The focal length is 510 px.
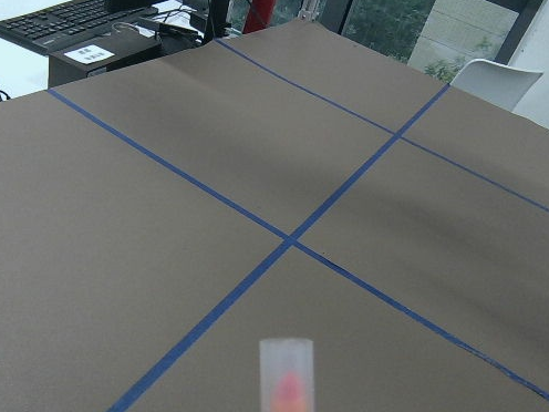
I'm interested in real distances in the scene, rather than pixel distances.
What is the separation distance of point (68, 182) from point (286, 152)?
309mm

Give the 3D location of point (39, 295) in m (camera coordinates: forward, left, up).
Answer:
(0.425, 0.198, -0.075)

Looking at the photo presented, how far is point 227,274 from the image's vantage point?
1.669 feet

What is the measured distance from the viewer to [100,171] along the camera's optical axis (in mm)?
579

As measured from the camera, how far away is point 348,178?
72.6 centimetres

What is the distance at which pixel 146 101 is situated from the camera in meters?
0.740

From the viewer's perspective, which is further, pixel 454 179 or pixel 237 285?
pixel 454 179

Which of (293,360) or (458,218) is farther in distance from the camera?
(458,218)

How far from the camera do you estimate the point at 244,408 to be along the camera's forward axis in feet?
1.311

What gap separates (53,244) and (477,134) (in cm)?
81.2

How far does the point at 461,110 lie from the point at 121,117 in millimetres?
723

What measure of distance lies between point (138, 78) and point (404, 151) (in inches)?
17.38

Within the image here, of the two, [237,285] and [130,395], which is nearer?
[130,395]

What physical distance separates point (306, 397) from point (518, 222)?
2.291ft

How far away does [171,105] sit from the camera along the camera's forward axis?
29.47 inches

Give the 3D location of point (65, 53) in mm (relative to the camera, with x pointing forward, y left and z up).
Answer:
(866, 358, 262)

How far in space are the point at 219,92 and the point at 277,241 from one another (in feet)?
1.168

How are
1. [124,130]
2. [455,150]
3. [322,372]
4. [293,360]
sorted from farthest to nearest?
[455,150] > [124,130] > [322,372] > [293,360]

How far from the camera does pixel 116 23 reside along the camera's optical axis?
1.142 meters

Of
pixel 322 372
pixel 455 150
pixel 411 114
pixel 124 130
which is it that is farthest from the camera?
pixel 411 114

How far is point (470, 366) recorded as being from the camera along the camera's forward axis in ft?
1.668

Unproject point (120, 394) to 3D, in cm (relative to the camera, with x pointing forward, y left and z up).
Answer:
(37.7, 11.4, -14.0)

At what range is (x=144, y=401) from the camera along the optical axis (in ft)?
1.244
